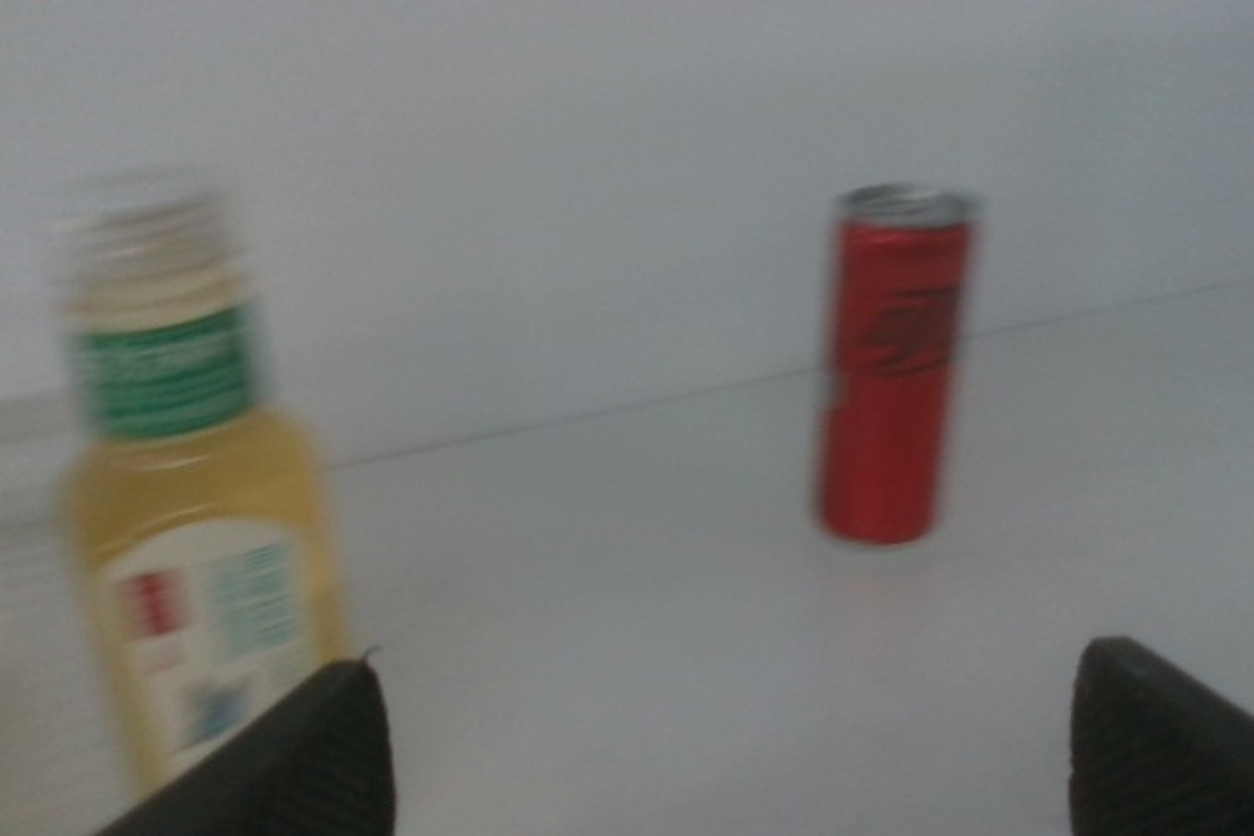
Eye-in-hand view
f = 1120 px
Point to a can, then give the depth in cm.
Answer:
894,364, 43.9 centimeters
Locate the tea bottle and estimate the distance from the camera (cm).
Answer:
184,483, 27.3 centimeters
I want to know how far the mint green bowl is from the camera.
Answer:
I don't see any mint green bowl in this image.
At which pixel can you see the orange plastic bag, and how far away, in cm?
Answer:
I can't spot any orange plastic bag.
